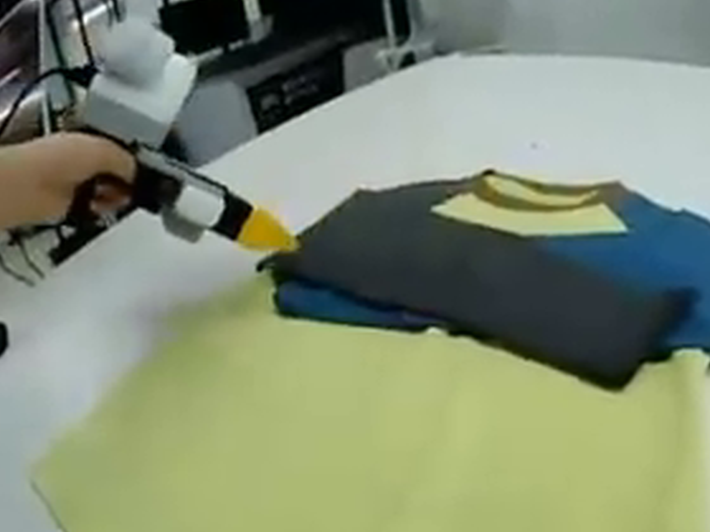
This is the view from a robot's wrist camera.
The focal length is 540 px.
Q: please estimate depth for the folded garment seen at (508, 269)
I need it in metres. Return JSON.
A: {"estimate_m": 0.340}
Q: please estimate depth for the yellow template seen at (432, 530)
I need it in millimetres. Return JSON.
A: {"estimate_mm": 199}
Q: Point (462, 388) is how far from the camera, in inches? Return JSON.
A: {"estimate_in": 10.4}
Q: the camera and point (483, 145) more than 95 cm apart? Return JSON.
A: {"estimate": false}
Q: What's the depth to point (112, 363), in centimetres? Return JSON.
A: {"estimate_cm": 38.4}
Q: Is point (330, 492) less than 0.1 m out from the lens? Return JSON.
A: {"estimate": false}
